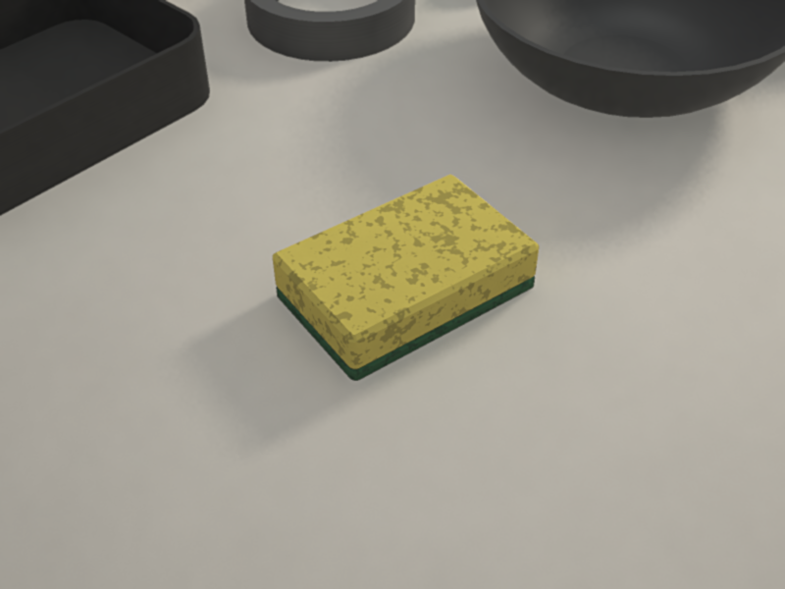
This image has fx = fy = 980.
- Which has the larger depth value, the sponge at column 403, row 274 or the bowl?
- the bowl
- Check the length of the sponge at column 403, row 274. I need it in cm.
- ~9.4 centimetres
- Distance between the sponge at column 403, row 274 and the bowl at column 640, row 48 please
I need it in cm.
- ~24.1 centimetres
